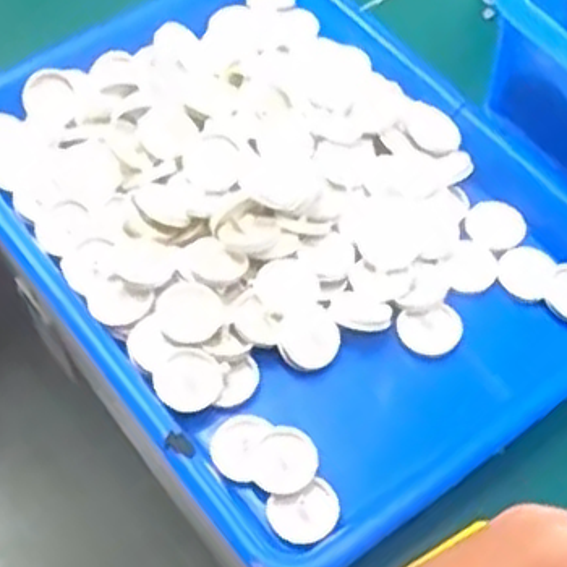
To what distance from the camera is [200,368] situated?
1.530ft

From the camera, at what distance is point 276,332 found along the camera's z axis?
18.74 inches

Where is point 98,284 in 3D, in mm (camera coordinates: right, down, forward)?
(-92, 0, 484)

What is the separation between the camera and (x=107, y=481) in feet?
3.878

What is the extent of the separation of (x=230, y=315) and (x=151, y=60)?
17.4 centimetres

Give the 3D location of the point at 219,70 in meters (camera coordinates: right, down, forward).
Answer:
(-0.036, -0.120, 0.558)

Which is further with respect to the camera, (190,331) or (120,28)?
(120,28)

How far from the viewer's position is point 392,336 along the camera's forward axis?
484 millimetres

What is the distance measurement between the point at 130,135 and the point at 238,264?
0.326 ft

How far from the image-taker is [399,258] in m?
0.506

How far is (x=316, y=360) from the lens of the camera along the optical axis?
474 millimetres

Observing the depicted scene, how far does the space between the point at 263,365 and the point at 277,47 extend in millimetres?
212

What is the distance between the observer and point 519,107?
1.734 feet

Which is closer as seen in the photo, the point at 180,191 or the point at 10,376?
the point at 180,191

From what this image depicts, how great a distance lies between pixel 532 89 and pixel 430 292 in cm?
12.4

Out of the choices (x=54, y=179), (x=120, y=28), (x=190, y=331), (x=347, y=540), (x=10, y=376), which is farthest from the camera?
(x=10, y=376)

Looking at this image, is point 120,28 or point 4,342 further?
point 4,342

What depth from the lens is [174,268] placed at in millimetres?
487

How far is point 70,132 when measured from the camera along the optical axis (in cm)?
53.9

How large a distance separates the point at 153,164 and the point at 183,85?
6.1 centimetres

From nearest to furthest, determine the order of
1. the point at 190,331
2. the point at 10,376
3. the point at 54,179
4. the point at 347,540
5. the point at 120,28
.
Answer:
1. the point at 347,540
2. the point at 190,331
3. the point at 54,179
4. the point at 120,28
5. the point at 10,376

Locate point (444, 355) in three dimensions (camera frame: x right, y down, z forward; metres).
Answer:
(0.080, 0.036, 0.480)
